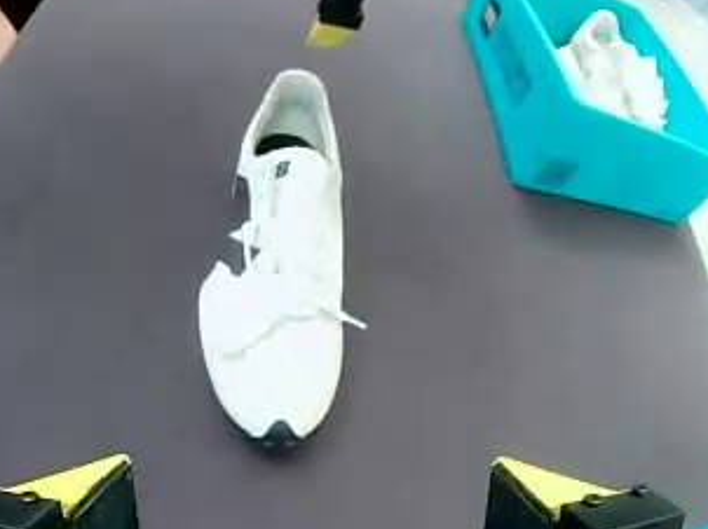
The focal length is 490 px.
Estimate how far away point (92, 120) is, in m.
0.473
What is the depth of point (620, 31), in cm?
63.5
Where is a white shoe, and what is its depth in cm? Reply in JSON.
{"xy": [270, 314], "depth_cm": 33.0}
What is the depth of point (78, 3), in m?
0.570
